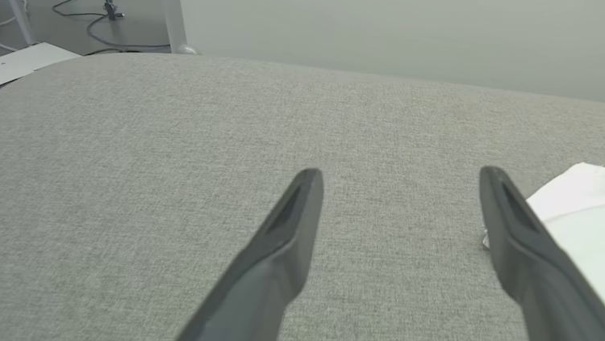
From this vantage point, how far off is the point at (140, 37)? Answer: 1.182 meters.
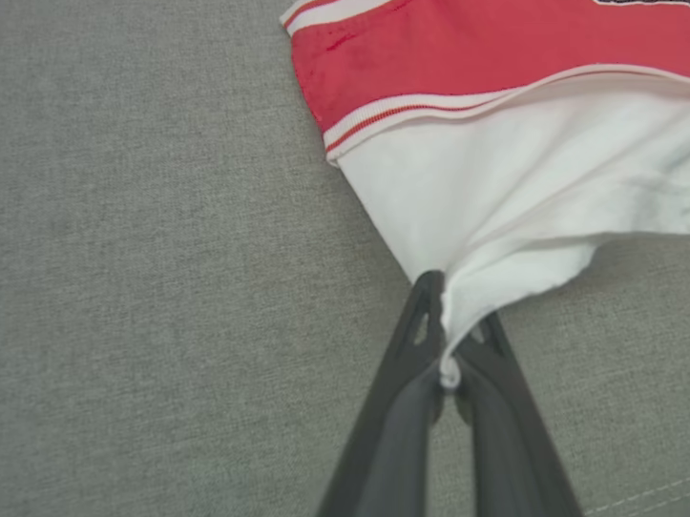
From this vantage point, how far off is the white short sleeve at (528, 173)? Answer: 0.138 meters.
